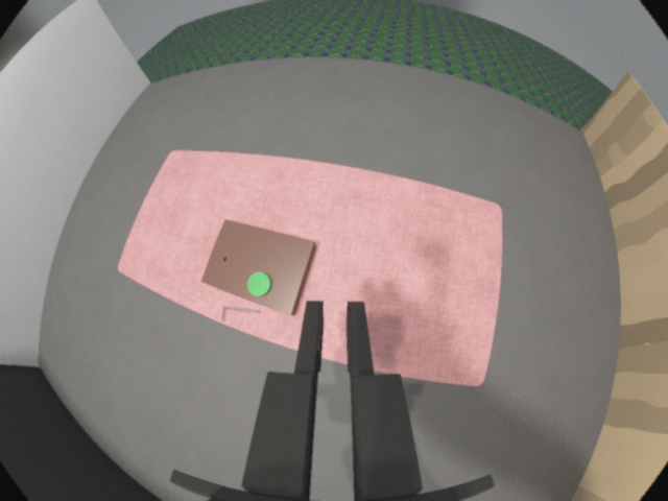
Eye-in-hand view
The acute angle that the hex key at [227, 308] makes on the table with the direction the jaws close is 2°.
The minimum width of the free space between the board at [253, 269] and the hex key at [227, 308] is 8 millimeters.
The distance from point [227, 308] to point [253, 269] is 65 millimeters.
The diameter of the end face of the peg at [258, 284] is 28 millimeters.
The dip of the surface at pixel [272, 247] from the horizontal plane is 0°.
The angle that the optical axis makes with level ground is 72°.
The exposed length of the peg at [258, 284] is 7 millimeters.
